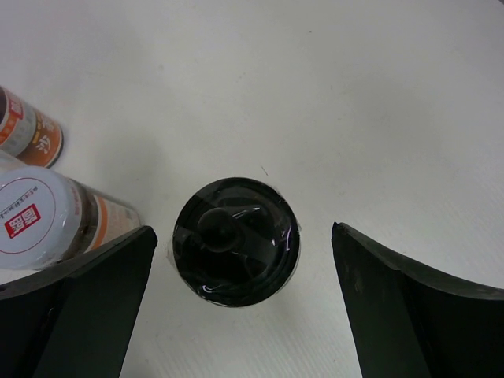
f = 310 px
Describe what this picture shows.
A gripper's two dark fingers are on either side of a round, glossy black object on a pale surface, with containers that have orange labels at the left.

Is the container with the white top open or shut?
It is shut.

In this picture, how far from the camera is the upright black-capped jar at <236, 240>? A rough figure will do. Answer in a sentence.
From the viewpoint of this photo, the upright black-capped jar at <236, 240> is 13 cm away.

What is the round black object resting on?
A pale, flat surface.

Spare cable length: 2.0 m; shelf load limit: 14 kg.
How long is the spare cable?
2.0 m

